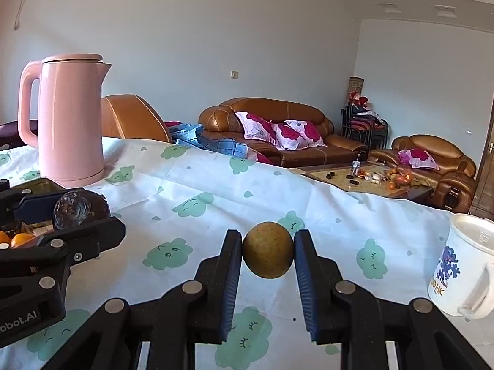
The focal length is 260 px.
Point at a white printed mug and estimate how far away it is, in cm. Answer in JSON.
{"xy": [465, 286], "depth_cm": 19.3}
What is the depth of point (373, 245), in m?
0.324
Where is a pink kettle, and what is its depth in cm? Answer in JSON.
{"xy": [68, 141], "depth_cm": 34.4}
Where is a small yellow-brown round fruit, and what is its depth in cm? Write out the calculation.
Pixel: (268, 242)
Edge pixels: (268, 221), (268, 278)
Size in the image = 278 - 221 = 57 px
Real size ≈ 2.7 cm
Depth = focal length × real size / size in the image = 260 × 2.7 / 57 = 12.3 cm
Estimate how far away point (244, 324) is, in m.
0.193
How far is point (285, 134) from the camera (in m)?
2.766
